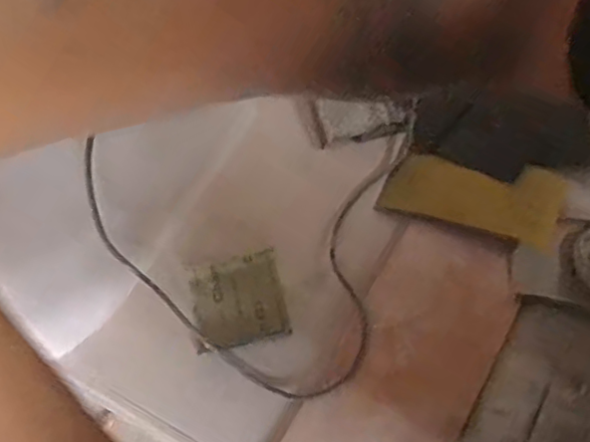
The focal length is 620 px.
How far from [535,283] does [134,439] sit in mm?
525

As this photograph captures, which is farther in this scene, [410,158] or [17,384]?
[410,158]

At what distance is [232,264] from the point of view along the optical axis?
769 millimetres

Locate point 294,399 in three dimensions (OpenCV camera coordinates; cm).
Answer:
(-0.1, 19.8, 68.8)

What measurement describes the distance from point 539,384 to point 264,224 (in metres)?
0.398

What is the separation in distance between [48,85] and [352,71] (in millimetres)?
153

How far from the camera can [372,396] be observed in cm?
69.8

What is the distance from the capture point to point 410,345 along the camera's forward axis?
0.729 m

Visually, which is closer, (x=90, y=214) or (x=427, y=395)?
(x=90, y=214)

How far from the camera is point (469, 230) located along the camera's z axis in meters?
0.767

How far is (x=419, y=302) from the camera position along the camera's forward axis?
748 millimetres

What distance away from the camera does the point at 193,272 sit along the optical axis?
77.2cm

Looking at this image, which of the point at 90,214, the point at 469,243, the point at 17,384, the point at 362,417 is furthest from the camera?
the point at 469,243

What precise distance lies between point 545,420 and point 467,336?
0.121m

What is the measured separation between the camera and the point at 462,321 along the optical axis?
0.740 meters

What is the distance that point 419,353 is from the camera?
2.383 feet

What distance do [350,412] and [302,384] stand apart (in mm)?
61

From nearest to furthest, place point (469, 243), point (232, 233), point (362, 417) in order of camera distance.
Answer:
point (362, 417), point (469, 243), point (232, 233)

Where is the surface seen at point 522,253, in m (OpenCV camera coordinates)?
(0.275, 0.039, 0.751)

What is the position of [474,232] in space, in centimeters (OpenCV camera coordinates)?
(22.2, 1.4, 76.5)

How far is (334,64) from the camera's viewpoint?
318 millimetres

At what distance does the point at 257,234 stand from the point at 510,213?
0.332 metres
